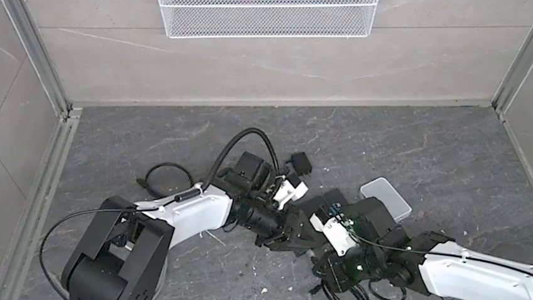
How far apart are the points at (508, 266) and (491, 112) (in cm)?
82.6
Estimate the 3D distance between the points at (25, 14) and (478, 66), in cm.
110.5
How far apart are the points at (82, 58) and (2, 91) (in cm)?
21.9
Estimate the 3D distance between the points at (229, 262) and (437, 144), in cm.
59.8
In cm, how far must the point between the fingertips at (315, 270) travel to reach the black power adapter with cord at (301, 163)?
29.0
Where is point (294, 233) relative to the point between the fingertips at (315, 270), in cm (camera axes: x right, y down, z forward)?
-4.6, -8.3, -6.4
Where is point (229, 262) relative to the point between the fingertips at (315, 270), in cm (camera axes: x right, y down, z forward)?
-16.9, 0.2, 6.4
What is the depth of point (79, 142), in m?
1.161
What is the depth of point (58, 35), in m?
1.106
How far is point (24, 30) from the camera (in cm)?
105.2
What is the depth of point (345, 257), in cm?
78.7
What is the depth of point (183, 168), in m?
1.095
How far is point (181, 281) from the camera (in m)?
0.921
